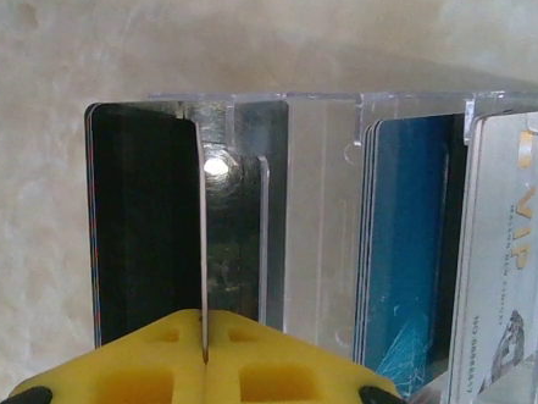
Input: With x increasing to the right across the image, is the x-coordinate of the dark card @ x=144, y=223 less than that of the blue card @ x=406, y=223? Answer in JSON.
Output: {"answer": "yes"}
Input: Were the wrist camera rolled upside down about its lens axis, would the dark card @ x=144, y=223 show up to the right or left of the blue card @ x=406, y=223? Answer in JSON.
Output: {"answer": "right"}
